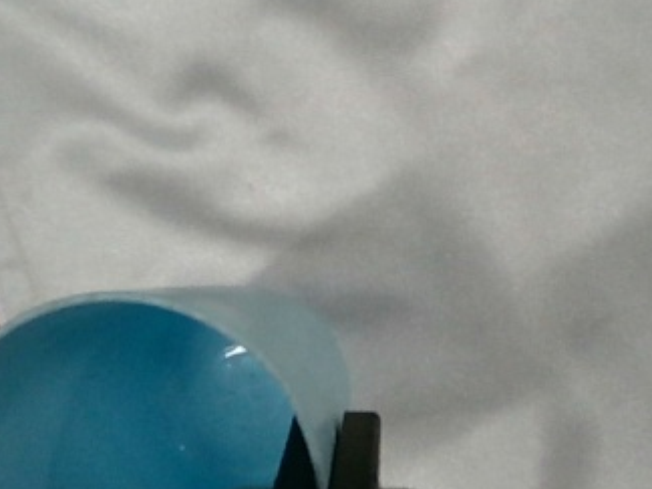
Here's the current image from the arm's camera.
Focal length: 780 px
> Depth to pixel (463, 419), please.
around 0.240m
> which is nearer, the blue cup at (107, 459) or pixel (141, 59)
the blue cup at (107, 459)
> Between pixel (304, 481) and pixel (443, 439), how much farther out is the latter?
around 0.104m
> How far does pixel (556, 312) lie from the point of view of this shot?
around 0.237m
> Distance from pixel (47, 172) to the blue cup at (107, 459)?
around 0.108m
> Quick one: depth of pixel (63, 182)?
around 0.257m
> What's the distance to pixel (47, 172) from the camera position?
around 0.257m
